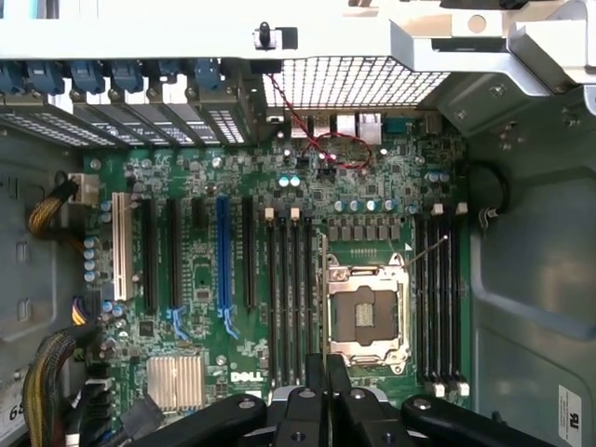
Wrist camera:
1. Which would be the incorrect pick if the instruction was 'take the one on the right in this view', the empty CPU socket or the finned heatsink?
the finned heatsink
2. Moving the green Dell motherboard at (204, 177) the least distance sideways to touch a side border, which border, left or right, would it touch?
left
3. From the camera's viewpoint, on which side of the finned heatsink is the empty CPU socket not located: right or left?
left
